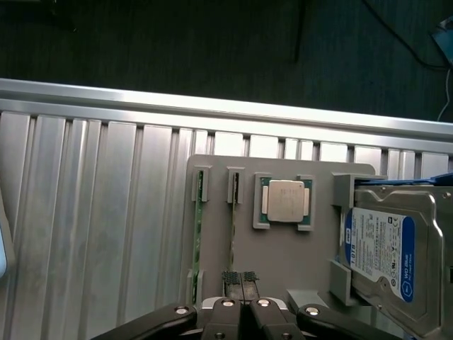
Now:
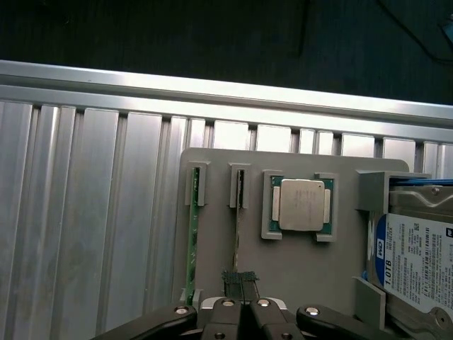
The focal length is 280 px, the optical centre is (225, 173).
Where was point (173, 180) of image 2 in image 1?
[181, 180]
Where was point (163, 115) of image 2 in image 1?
[172, 127]
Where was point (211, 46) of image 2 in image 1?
[212, 52]
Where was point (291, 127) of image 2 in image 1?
[279, 137]
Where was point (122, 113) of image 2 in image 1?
[139, 126]
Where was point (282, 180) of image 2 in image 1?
[270, 181]
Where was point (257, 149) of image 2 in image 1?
[250, 155]
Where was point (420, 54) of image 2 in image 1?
[411, 59]
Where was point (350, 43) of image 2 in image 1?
[343, 49]
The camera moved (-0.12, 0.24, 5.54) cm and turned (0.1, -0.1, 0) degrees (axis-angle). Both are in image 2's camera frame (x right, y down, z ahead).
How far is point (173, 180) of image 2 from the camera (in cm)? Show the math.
Same point in image 1: (181, 180)
Lens distortion: small
Corrected for the turn = (181, 180) rotated by (-0.1, 0.1, 0) degrees = (181, 180)
Shift in x = 181 - 173 = 8 px, too small to triangulate
Depth by eye ≈ 25.1 cm
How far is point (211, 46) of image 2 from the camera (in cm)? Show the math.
Same point in image 1: (212, 52)
Lens distortion: small
Corrected for the turn = (212, 52) rotated by (-0.1, 0.1, 0) degrees = (212, 53)
Shift in y = 53 - 46 = 7 px, too small to triangulate
Depth by eye ≈ 109.9 cm
